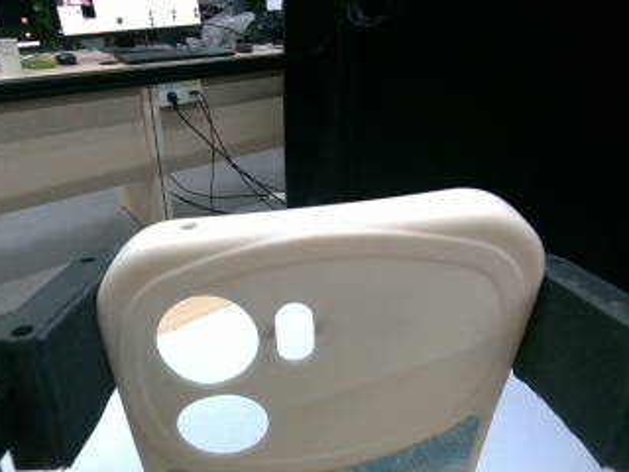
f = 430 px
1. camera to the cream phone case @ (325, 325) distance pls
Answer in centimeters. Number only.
7.9
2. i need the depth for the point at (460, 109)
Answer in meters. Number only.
1.131
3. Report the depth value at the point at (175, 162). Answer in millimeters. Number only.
1666
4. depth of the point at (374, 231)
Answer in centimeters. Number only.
7.4
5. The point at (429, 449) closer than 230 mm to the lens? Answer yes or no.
Yes
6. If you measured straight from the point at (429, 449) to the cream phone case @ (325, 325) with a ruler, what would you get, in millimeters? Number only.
42
